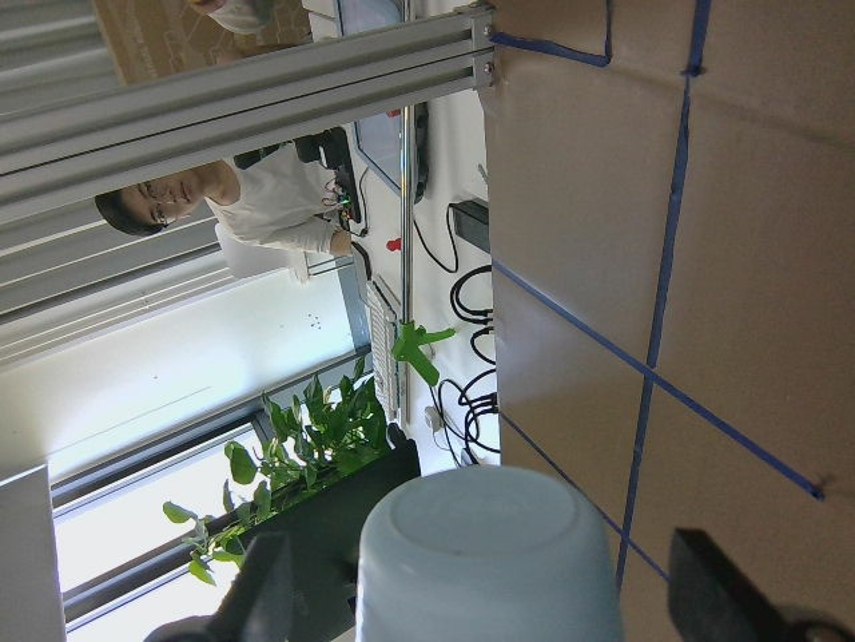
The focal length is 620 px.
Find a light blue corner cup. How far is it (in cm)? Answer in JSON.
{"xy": [490, 554], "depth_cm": 12.8}
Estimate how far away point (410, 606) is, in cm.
12.8
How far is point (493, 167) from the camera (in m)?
0.63
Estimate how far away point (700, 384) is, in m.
0.49
